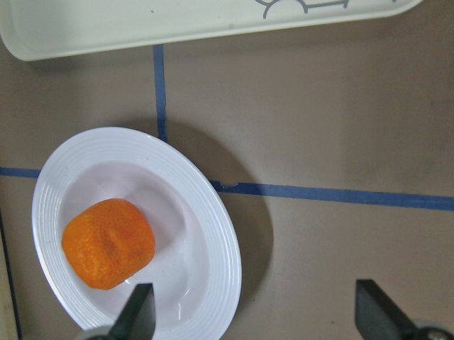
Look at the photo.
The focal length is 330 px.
Lateral shift needed to align the end effector with the orange? No need to be exact.
Answer: Approximately 111 millimetres to the left.
Which direction and how far sideways to align the fingertips with the white round plate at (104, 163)? No need to be exact.
Answer: Approximately 122 millimetres to the left.
vertical distance from gripper axis to the white round plate (end-effector frame)? No need to be exact.
Answer: Moving 49 millimetres up aligns it.
